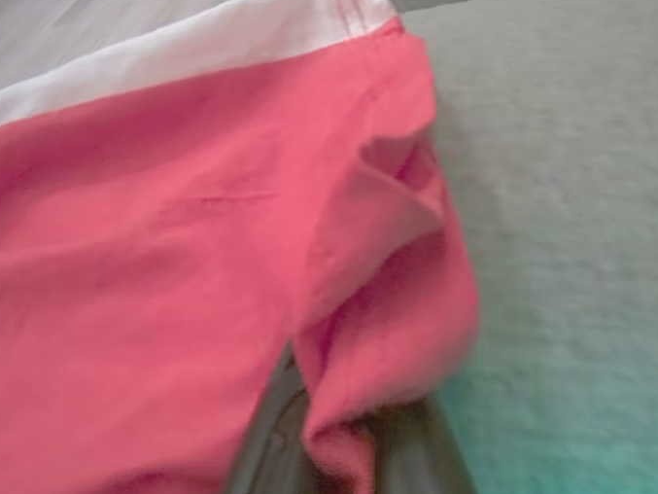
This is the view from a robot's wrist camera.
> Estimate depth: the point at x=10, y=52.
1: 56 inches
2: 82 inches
1: 56 inches
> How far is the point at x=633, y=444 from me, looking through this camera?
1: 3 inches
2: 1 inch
1: 3 inches
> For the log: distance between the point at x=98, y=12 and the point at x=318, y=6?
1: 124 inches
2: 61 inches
2: 61 inches
